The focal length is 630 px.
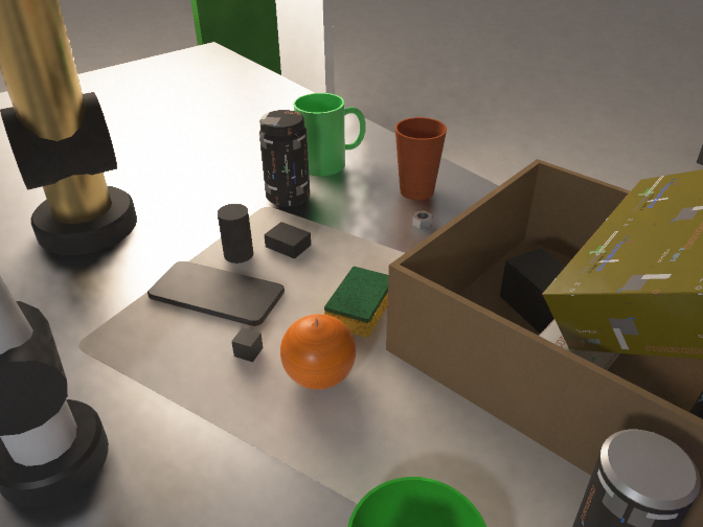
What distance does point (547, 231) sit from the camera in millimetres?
846

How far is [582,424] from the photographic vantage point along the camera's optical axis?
0.557 m

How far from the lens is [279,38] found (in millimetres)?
2138

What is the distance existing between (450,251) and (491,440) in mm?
213

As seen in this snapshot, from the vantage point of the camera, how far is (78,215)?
0.854 meters

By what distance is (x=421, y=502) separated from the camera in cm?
54.1

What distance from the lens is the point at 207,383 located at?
2.207ft

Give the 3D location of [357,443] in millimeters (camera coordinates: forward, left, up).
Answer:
(609, -6, -174)

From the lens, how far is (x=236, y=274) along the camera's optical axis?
809 mm

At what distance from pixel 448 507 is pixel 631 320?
220mm

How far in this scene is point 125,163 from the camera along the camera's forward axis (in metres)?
1.070

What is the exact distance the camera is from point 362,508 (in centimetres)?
52.0

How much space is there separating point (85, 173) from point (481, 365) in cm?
56.5

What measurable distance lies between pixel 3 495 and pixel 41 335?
0.159m

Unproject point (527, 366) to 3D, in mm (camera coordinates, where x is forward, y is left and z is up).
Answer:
(570, -159, -93)

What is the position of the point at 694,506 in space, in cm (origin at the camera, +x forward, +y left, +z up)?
(51.5, -27.8, -19.7)
